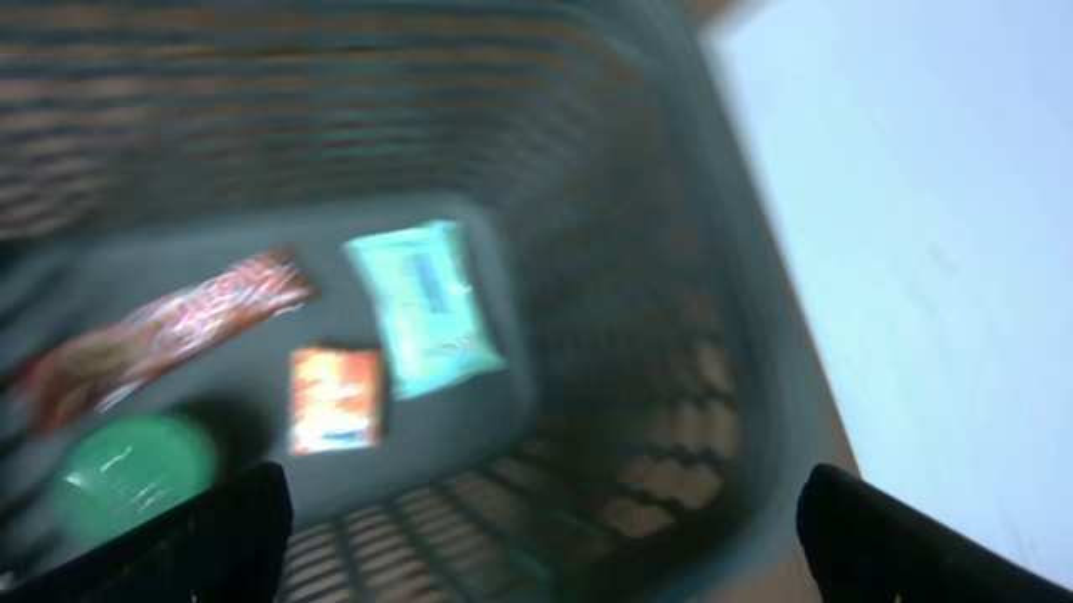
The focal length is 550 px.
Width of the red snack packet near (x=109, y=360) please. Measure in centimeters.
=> 4.6 cm.
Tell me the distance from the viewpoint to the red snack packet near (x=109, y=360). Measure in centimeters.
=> 33.8 cm.
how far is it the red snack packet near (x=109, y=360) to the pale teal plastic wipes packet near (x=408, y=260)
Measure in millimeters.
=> 204 mm.
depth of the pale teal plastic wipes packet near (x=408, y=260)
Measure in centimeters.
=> 43.7 cm.
